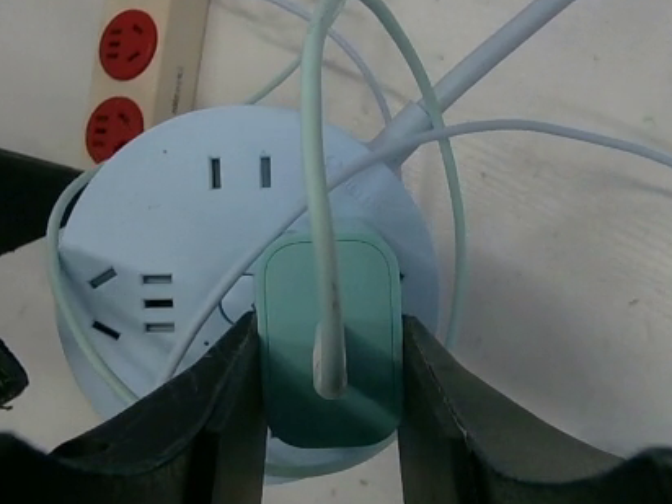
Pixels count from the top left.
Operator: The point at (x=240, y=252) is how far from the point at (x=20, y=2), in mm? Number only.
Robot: 337
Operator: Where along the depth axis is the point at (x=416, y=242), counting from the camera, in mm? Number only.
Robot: 162
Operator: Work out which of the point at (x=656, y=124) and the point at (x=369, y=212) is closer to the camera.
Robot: point at (x=369, y=212)
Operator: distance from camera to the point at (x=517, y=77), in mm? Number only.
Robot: 266
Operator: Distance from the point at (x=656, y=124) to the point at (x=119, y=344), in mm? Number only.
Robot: 207
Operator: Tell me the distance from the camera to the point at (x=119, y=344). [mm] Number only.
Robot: 165
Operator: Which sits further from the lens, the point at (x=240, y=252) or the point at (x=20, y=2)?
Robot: point at (x=20, y=2)
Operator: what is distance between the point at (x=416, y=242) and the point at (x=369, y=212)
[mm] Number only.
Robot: 15
